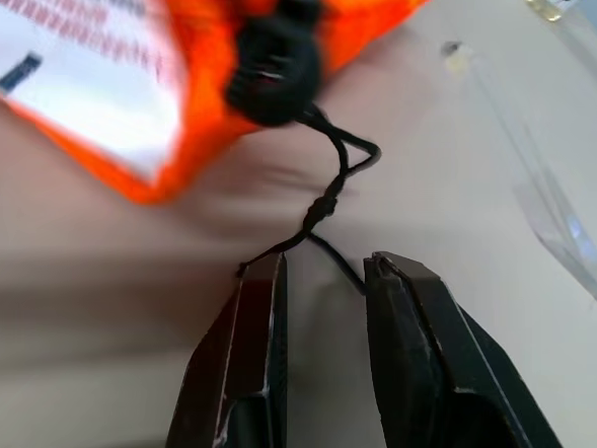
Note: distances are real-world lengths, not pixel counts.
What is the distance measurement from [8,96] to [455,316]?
10.0cm

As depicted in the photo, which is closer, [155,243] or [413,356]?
[413,356]

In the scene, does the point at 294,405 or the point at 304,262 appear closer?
the point at 294,405

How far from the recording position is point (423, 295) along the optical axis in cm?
7.3

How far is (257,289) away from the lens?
0.07 meters

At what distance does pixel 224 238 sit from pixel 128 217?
2.3cm

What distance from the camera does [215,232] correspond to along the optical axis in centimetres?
9.9

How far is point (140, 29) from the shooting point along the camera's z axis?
93 millimetres

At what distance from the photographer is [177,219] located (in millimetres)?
95

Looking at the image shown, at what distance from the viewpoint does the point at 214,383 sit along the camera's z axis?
0.197 feet

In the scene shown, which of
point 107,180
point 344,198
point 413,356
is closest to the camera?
point 413,356

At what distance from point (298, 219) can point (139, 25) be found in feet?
0.21

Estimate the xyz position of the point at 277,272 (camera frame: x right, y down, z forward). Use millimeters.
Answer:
(-4, 10, 79)

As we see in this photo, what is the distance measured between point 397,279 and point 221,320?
0.04 metres

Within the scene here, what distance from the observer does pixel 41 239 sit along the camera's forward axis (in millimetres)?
80

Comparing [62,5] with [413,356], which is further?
[62,5]

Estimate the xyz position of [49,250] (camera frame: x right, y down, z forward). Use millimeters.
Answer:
(-51, 6, 80)

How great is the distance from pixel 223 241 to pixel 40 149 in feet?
0.15

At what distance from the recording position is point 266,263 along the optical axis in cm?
8.2

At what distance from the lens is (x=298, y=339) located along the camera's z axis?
0.10m

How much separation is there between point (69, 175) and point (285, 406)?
0.218ft

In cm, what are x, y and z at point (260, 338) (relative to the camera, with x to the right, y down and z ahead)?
(-0.6, 1.9, 6.5)

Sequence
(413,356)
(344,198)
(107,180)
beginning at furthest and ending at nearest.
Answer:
(344,198), (107,180), (413,356)
